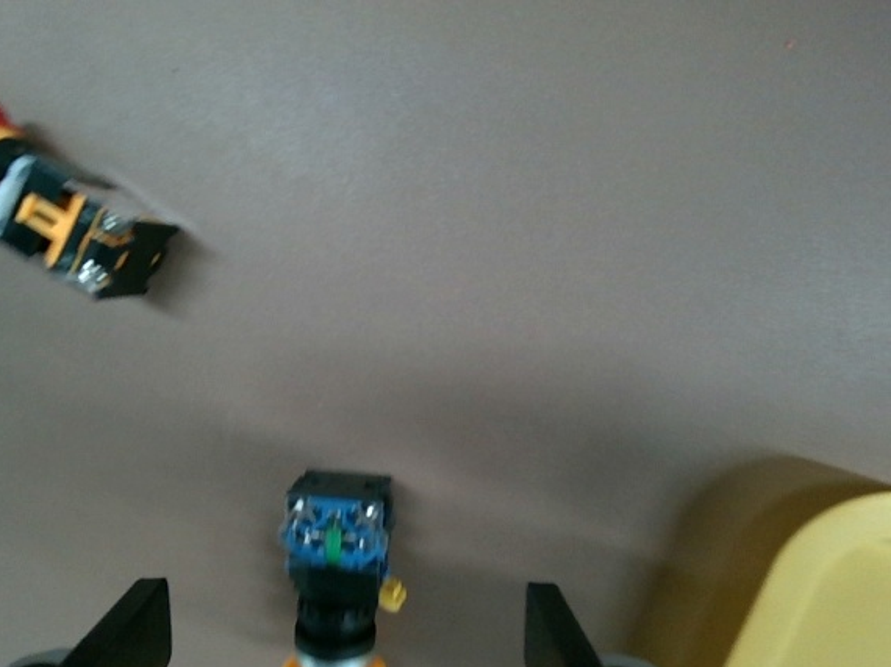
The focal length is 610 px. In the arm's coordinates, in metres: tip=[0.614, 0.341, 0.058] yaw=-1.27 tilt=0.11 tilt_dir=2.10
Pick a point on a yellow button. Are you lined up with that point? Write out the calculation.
Yellow button: pixel (336, 602)
Going straight down, the gripper lands at: (370, 549)
Gap right in the image ~ -0.013 m
Gap up in the image ~ -0.020 m
Image right, in the arm's axes = (cos(yaw), sin(yaw)) = (cos(-1.27), sin(-1.27)) = (0.296, -0.955)
Image up, in the arm's axes = (-sin(yaw), cos(yaw)) = (0.955, 0.296)
Move = gap right * image right + gap up * image up = -0.013 * (0.296, -0.955) + (-0.020) * (0.955, 0.296) = (-0.023, 0.006) m
Target = tip + move = (0.614, 0.341) + (-0.023, 0.006) = (0.591, 0.347) m
Length of the move = sqrt((-0.023)**2 + 0.006**2) = 0.024 m
Lined up (within 0.02 m)? 0.024 >= 0.02, so no
